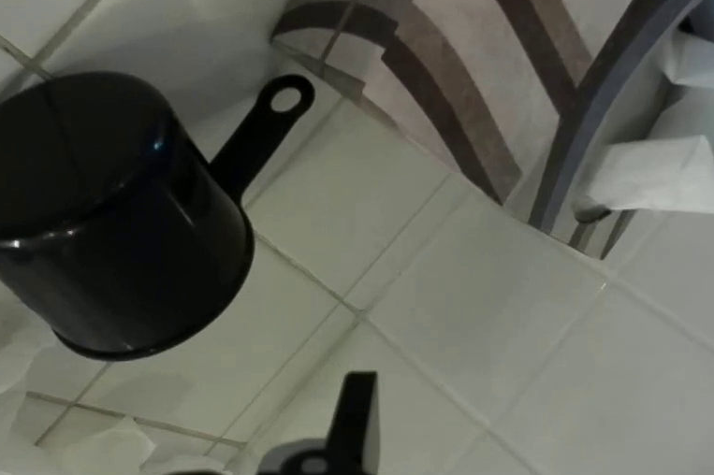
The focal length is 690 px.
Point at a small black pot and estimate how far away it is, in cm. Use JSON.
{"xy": [102, 217], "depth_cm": 19.4}
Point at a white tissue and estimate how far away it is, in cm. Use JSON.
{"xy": [674, 174], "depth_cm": 24.1}
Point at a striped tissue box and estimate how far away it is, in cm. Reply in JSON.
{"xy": [477, 77], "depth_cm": 22.4}
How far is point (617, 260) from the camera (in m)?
0.406
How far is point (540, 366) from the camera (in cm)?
39.9
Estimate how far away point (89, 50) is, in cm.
23.1
